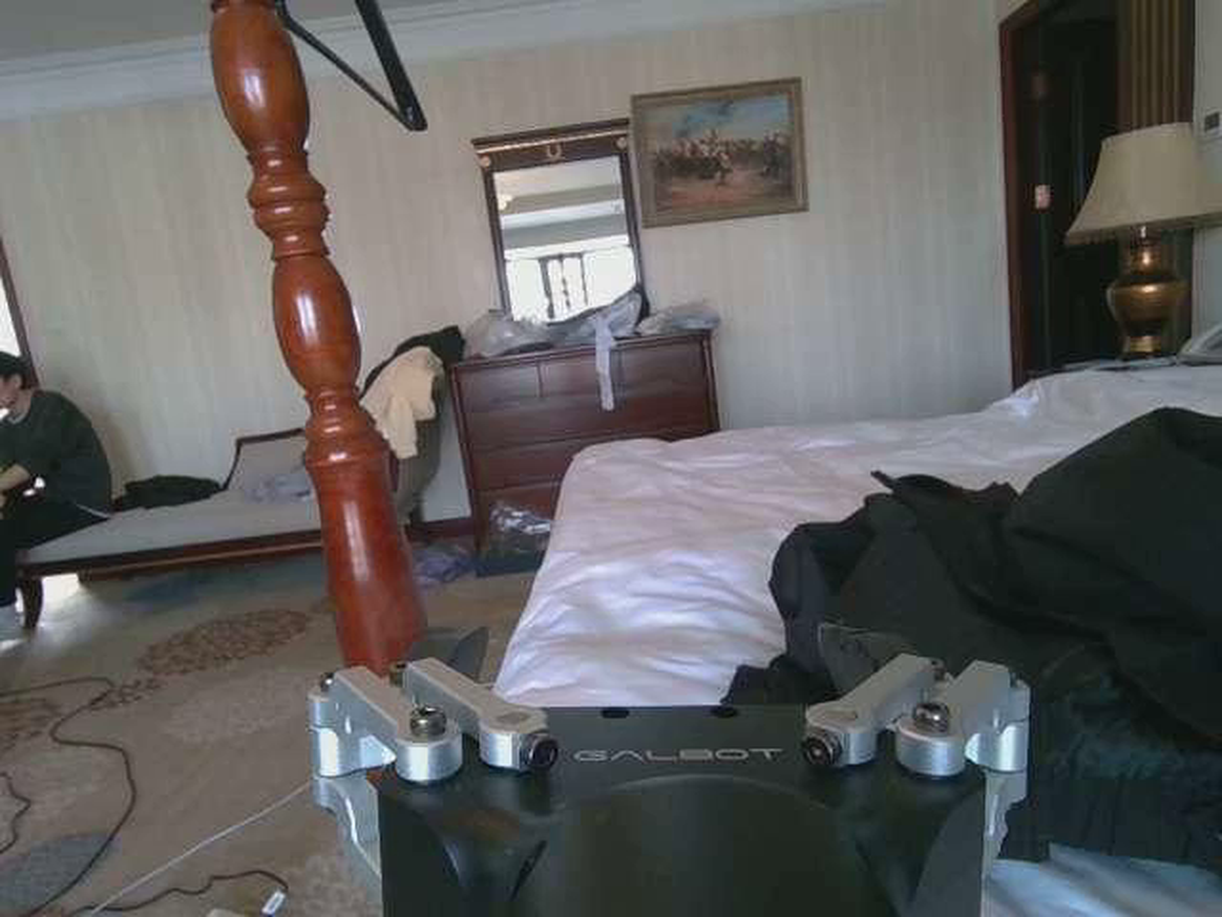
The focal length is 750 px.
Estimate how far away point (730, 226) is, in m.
3.70
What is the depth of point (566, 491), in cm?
150.4
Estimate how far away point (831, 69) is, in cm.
358.5
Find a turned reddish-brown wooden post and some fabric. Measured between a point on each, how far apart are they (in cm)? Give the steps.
Turned reddish-brown wooden post: pixel (256, 67), depth ≈ 69.8 cm
Fabric: pixel (52, 440), depth ≈ 311.2 cm
Gap in the image plane ≈ 203.5 cm
Depth gap = 311.2 - 69.8 = 241.4 cm
Distance = √(gap in the image plane² + depth gap²) = √(203.5² + 241.4²) = 315.7 cm
